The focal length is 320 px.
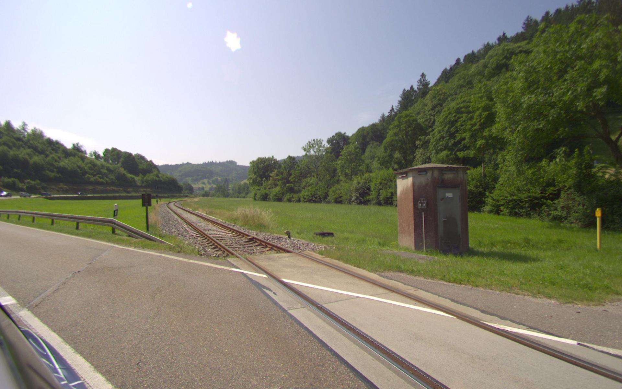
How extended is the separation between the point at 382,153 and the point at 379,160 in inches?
58.1

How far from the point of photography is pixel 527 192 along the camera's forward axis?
24.7 metres

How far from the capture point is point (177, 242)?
1150cm

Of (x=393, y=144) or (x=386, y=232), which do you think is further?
(x=393, y=144)

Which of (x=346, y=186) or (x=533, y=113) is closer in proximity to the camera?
(x=533, y=113)

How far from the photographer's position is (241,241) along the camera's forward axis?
12.5 meters

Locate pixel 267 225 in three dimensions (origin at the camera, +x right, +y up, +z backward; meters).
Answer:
(-2.26, -1.81, -18.68)

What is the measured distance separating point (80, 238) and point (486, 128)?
32.1 metres

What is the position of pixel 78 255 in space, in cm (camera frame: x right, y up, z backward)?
(-588, -156, -836)

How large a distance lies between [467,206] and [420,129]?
141ft

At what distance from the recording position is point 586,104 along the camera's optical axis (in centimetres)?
1620

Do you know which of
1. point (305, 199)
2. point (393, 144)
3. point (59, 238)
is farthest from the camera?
point (305, 199)

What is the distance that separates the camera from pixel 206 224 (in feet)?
71.0

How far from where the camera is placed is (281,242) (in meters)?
11.6

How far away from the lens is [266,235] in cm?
1495

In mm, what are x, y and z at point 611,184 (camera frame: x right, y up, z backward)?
(18834, 551, -19917)

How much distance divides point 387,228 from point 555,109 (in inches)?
441

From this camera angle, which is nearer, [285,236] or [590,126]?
[285,236]

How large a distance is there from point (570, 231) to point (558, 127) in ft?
19.9

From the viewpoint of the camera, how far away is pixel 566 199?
21566mm

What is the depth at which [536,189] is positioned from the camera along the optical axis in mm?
24240

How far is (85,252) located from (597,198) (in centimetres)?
2682

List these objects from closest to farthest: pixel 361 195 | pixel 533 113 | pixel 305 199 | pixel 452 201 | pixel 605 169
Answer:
pixel 452 201 → pixel 533 113 → pixel 605 169 → pixel 361 195 → pixel 305 199
